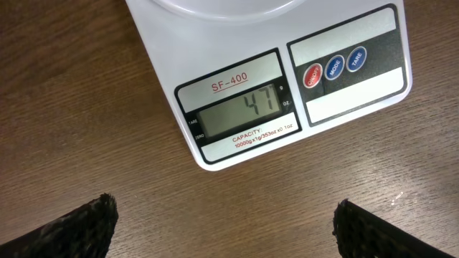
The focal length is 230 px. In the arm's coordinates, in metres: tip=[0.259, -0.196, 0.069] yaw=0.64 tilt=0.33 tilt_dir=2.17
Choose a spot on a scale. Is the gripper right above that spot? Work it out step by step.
Scale: at (276, 68)
Spot straight below the gripper: (227, 167)
Gap right in the image ≈ 0.030 m
Gap up in the image ≈ 0.065 m
Image right, in the arm's axes = (cos(yaw), sin(yaw)) = (cos(0.64), sin(0.64)) = (0.802, 0.597)
Image up, in the arm's axes = (-sin(yaw), cos(yaw)) = (-0.597, 0.802)
Move = gap right × image right + gap up × image up = 0.030 × (0.802, 0.597) + 0.065 × (-0.597, 0.802) = (-0.015, 0.070) m
Target = tip + move = (0.259, -0.196) + (-0.015, 0.070) = (0.244, -0.126) m
Length of the move = √((-0.015)² + 0.070²) = 0.072 m
Lined up (within 0.02 m)? 0.072 ≥ 0.02, so no
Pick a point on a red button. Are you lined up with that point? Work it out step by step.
Red button: at (313, 74)
Spot straight below the gripper: (227, 167)
Gap right in the image ≈ 0.054 m
Gap up in the image ≈ 0.062 m
Image right, in the arm's axes = (cos(yaw), sin(yaw)) = (cos(0.64), sin(0.64)) = (0.802, 0.597)
Image up, in the arm's axes = (-sin(yaw), cos(yaw)) = (-0.597, 0.802)
Move = gap right × image right + gap up × image up = 0.054 × (0.802, 0.597) + 0.062 × (-0.597, 0.802) = (0.006, 0.082) m
Target = tip + move = (0.259, -0.196) + (0.006, 0.082) = (0.265, -0.114) m
Length of the move = √(0.006² + 0.082²) = 0.082 m
Lined up (within 0.02 m)? 0.082 ≥ 0.02, so no
